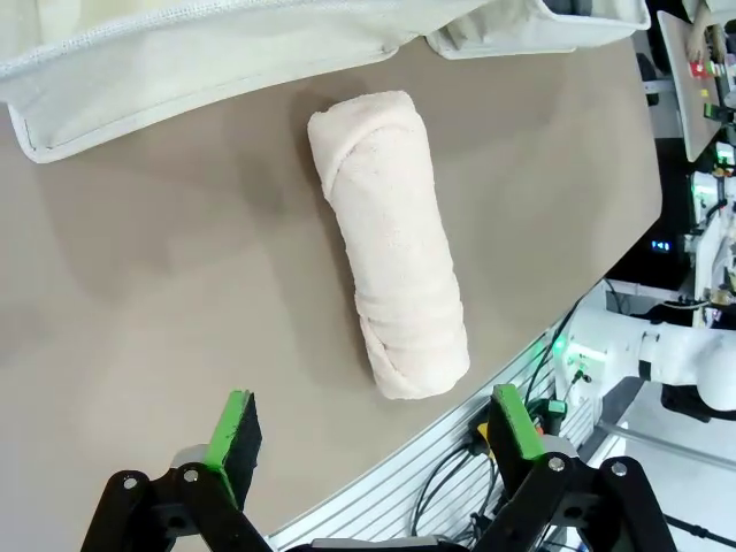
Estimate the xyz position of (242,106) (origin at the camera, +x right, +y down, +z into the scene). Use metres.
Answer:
(-0.081, -0.114, 0.246)

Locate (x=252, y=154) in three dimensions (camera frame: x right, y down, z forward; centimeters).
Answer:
(-7.4, -8.3, 25.5)

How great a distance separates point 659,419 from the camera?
2.020 m

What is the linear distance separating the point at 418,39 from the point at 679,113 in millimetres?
1444

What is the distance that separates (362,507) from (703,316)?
1849 mm

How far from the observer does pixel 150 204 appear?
0.735ft

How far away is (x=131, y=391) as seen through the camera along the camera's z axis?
228 mm

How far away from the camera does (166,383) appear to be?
0.241 m

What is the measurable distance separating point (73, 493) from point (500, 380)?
625mm

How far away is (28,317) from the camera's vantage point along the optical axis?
0.616 feet

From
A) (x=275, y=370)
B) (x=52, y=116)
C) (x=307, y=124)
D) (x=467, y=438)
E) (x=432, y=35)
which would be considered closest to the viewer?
(x=52, y=116)

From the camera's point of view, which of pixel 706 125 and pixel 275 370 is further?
pixel 706 125

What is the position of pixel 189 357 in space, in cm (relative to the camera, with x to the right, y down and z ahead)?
(-11.3, 4.8, 24.8)

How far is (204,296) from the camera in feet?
0.818

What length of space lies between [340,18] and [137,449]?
0.279 metres

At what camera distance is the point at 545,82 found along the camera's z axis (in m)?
0.420

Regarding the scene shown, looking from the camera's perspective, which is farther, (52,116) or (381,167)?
(381,167)

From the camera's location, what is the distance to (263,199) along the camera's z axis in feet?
0.866

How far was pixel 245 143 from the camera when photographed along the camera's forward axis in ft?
0.826

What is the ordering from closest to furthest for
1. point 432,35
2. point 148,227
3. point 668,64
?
point 148,227 → point 432,35 → point 668,64

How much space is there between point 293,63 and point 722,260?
2.372 meters

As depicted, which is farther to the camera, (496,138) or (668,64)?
(668,64)

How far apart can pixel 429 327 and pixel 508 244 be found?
186 mm
